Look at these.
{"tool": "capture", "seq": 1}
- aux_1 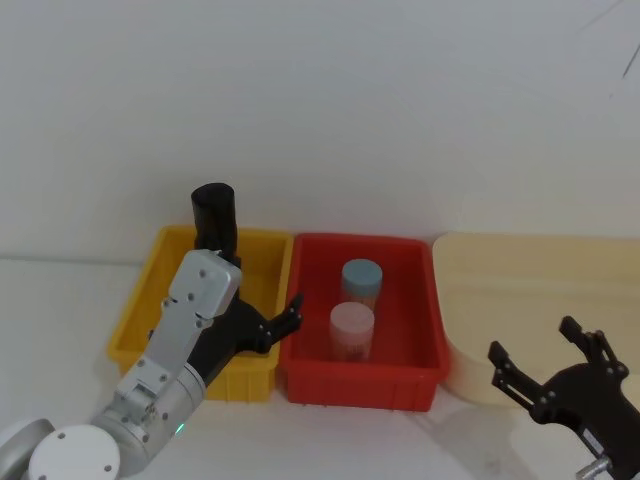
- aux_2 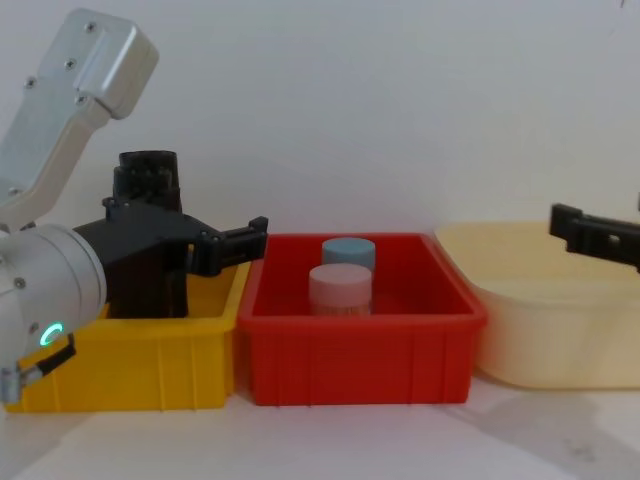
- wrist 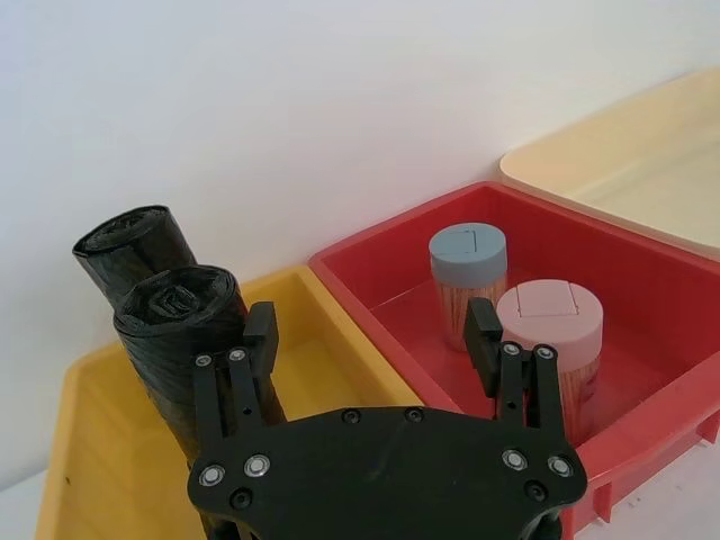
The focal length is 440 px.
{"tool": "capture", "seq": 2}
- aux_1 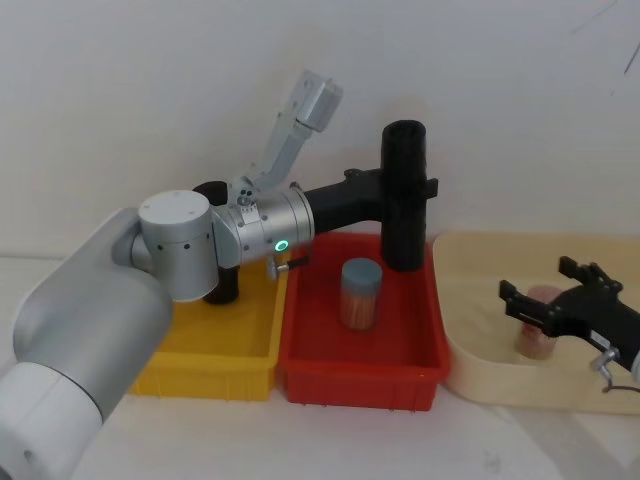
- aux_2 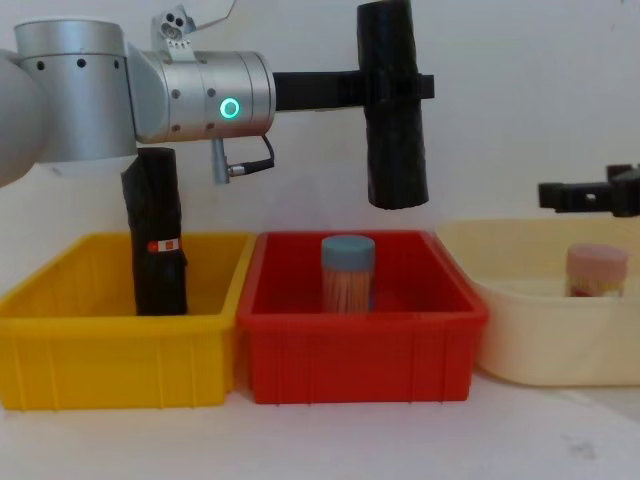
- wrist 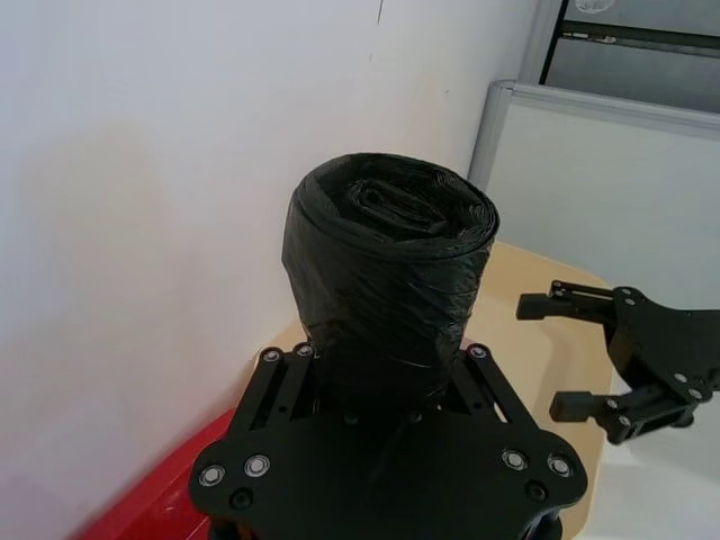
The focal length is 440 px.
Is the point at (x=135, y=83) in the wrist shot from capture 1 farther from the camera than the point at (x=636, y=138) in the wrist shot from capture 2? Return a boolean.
false
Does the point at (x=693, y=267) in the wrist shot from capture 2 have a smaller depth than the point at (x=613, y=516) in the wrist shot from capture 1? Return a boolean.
false
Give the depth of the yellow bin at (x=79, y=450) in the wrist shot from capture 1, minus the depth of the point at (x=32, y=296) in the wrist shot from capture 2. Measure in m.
0.082 meters
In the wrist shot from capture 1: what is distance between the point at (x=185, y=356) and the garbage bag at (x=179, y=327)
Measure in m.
0.012 meters
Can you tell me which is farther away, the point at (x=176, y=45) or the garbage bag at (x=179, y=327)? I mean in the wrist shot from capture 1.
the point at (x=176, y=45)
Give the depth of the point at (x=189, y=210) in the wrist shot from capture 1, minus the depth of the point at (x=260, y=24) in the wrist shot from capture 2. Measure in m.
0.060 meters
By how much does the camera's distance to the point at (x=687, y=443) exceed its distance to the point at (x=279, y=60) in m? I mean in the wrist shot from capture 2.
0.249 meters
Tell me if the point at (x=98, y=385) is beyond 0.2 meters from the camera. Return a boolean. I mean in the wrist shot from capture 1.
true
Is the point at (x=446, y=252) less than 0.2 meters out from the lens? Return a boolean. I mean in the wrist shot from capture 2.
true
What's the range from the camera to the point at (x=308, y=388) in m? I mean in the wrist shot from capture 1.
0.329 meters
